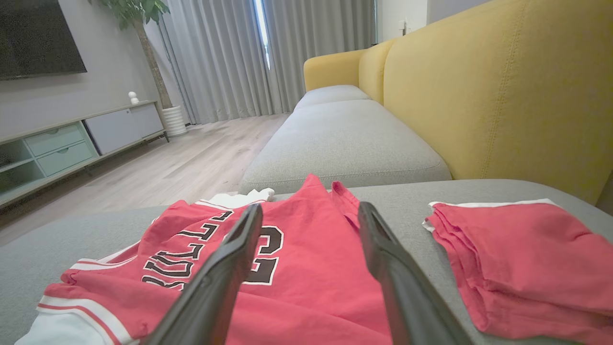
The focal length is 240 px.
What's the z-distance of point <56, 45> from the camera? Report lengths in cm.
Around 186.9 centimeters.
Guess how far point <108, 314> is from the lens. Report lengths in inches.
The camera is 9.0 inches from point <108, 314>.
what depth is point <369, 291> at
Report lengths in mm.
Close to 217 millimeters.
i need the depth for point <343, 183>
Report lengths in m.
It's 0.591 meters away.
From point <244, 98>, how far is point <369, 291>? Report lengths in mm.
It's about 3764 millimeters.
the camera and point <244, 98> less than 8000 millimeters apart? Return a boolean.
true
